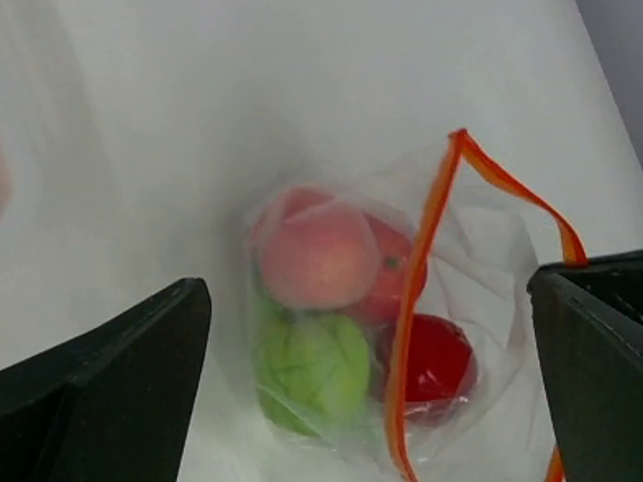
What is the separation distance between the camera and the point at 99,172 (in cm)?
41.1

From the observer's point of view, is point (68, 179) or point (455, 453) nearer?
point (68, 179)

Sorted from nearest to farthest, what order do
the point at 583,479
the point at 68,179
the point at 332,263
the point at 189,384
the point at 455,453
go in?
1. the point at 583,479
2. the point at 189,384
3. the point at 332,263
4. the point at 68,179
5. the point at 455,453

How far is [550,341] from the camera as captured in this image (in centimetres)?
13.3

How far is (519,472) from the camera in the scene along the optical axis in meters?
0.515

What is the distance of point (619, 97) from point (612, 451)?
712 mm

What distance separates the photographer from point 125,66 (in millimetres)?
432

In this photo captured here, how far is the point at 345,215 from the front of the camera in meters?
0.353

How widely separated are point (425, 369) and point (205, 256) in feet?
0.531

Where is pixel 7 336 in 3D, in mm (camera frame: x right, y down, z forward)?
(-175, 53, 372)

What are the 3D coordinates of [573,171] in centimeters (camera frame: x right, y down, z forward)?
(24.9, -6.9, 61.5)

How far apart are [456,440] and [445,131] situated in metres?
0.254

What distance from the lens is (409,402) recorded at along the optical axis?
416 millimetres

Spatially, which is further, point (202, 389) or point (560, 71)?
point (560, 71)

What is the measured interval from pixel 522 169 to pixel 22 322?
1.403ft

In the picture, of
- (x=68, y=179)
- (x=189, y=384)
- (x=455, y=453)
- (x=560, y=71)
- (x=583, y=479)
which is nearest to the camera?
(x=583, y=479)

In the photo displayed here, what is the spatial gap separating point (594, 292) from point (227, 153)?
0.267 m

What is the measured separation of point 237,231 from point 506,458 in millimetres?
282

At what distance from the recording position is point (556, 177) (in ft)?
1.978

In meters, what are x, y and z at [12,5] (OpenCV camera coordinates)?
(-0.194, -0.148, 0.407)

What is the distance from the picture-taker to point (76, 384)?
0.294 feet

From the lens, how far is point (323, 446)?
1.434ft

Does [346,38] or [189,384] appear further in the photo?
[346,38]
